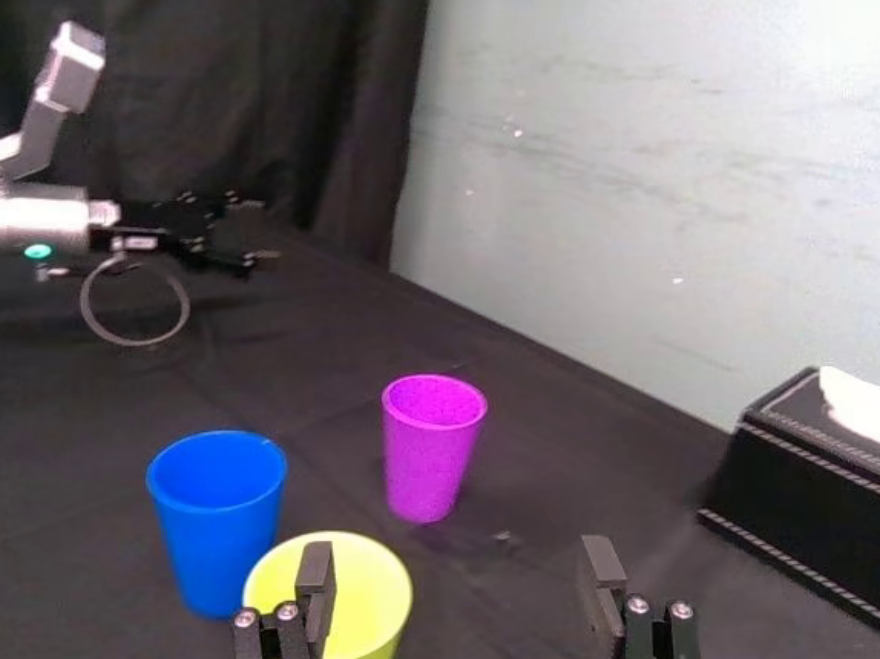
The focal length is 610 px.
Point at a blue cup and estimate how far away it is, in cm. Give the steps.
Pixel: (216, 512)
Edges: (163, 540), (280, 505)
Size in the image = sqrt((280 - 163)^2 + (540 - 505)^2) = 122 px
Physical size: about 5.7 cm
Distance = focal length * physical size / size in the image = 610 * 5.7 / 122 = 28.5 cm
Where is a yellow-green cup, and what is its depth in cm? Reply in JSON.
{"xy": [359, 604], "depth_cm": 26.7}
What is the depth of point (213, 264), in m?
0.51
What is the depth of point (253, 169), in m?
0.98
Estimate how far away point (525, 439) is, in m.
0.50
